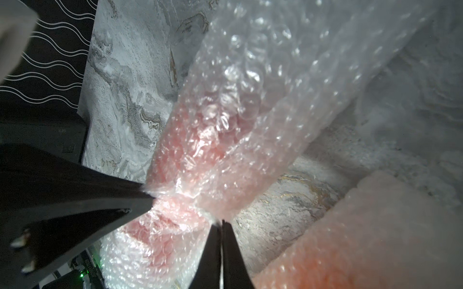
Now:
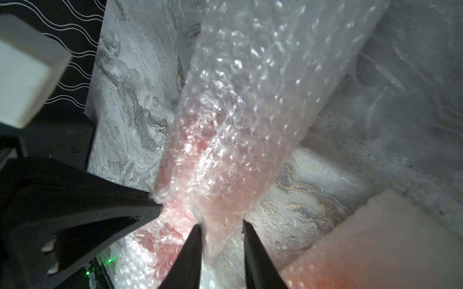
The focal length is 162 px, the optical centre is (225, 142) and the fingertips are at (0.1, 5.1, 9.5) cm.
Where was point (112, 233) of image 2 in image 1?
[99, 227]
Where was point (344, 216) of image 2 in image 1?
[336, 202]
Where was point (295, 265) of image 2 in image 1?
[288, 251]
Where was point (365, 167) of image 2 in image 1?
[356, 152]
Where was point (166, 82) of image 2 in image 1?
[158, 77]
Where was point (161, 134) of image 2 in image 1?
[154, 130]
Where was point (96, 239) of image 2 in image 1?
[79, 234]
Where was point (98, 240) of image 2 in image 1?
[81, 236]
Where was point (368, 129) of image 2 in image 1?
[358, 115]
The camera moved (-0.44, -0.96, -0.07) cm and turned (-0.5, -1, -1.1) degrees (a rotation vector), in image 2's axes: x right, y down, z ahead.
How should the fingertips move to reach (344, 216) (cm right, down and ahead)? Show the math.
In image 1: (336, 202)
Lens distortion: small, but non-square pixels can throw off triangulation
Depth by eye ≈ 13.1 cm
Right of the camera ≈ 9.6 cm
Down from the camera ≈ 5.6 cm
From the fingertips = (right, down, depth) - fingertips = (9.6, 5.6, 13.1) - (0.1, 5.1, 9.5) = (9.5, 0.5, 3.6) cm
Between the fingers? no
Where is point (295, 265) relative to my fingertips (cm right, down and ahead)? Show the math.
In image 1: (288, 251)
Lens distortion: small, but non-square pixels can throw off triangulation
Depth by eye ≈ 14.8 cm
Right of the camera ≈ 6.4 cm
Down from the camera ≈ 10.5 cm
From the fingertips = (right, down, depth) - fingertips = (6.4, 10.5, 14.8) - (0.1, 5.1, 9.5) = (6.3, 5.4, 5.3) cm
Between the fingers? no
